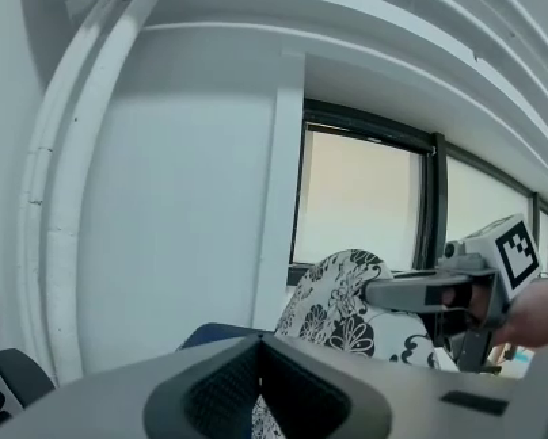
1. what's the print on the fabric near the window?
It has a dark floral print on a white background.
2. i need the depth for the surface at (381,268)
About 0.212 meters.
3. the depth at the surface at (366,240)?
About 1.065 meters.
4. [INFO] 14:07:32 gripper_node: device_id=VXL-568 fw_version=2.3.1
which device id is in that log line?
VXL-568
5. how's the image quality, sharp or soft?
A bit soft, with wide-angle distortion.
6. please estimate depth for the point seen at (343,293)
About 0.224 meters.
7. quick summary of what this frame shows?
A wrist or gripper camera view of a white-walled room with pipes and windows, where another gripper with a black and white square marker is at a piece of floral fabric.
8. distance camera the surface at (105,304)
About 0.577 meters.
